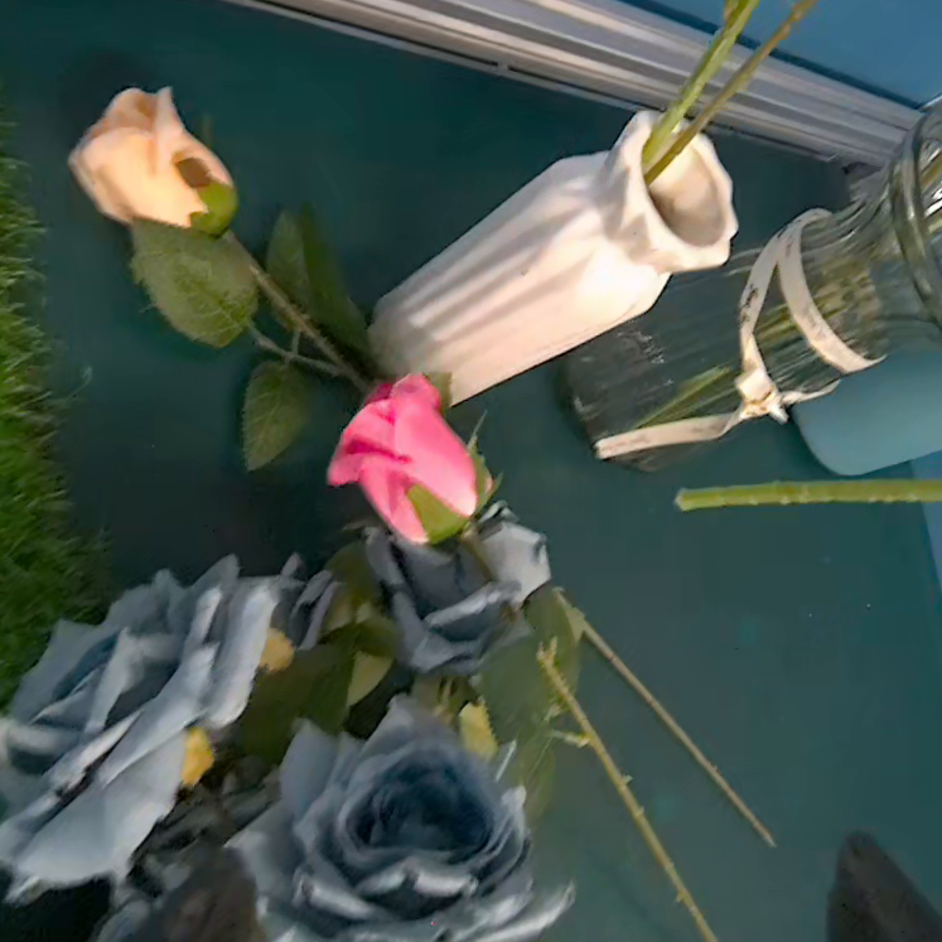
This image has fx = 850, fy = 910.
If the robot turned its wrist camera as little as possible so that the peach bud seen at column 148, row 160 ended up dead centre, would it turn right or left?
Left.
If the photo is revealed on screen with a downward wipe, which of the pink bud seen at column 407, row 452 or the peach bud seen at column 148, row 160 shows up first?
The peach bud.
If the arm is centered on the pink bud seen at column 407, row 452 and needs to be centered on the peach bud seen at column 148, row 160, does it move left or right in the camera view?
Left.
